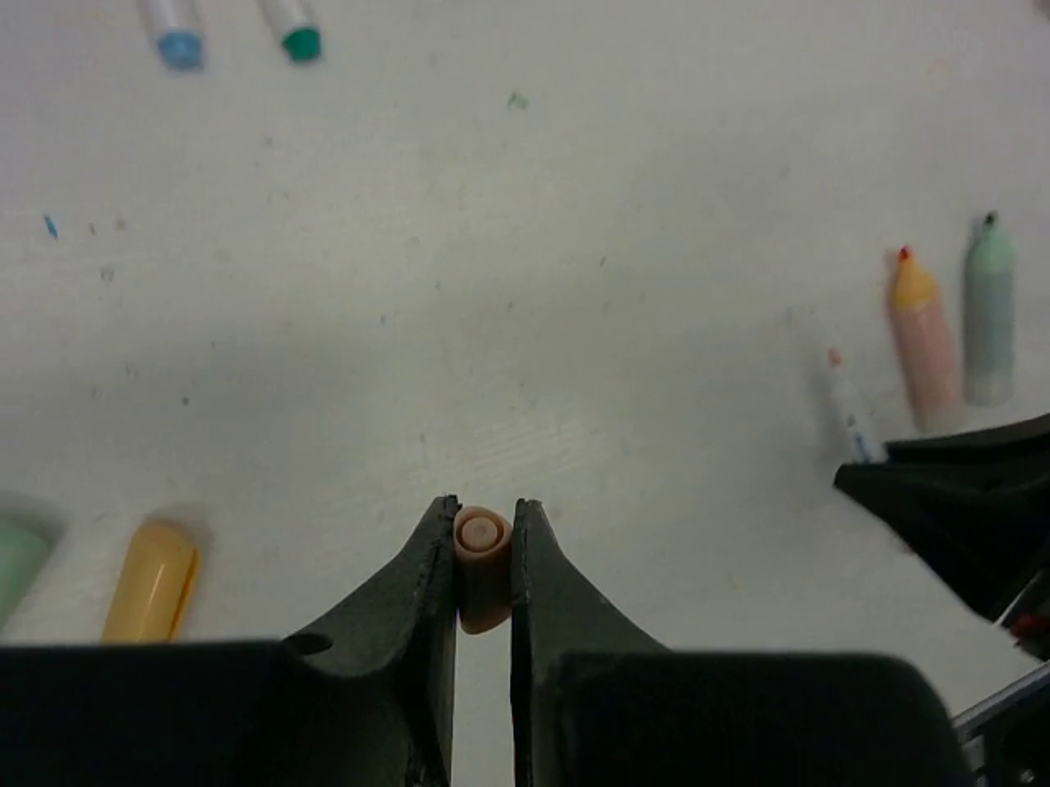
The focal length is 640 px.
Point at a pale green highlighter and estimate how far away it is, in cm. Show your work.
Location: (993, 258)
Edges: (990, 213), (990, 404)
Apparent size = 404 - 213 = 191 px
Actual size ≈ 10.3 cm
Distance = focal length · actual size / apparent size = 640 · 10.3 / 191 = 34.5 cm
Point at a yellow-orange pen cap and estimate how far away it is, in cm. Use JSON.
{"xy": [161, 561], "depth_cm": 20.0}
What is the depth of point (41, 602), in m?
0.20
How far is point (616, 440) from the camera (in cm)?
27.5
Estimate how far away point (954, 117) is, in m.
0.32
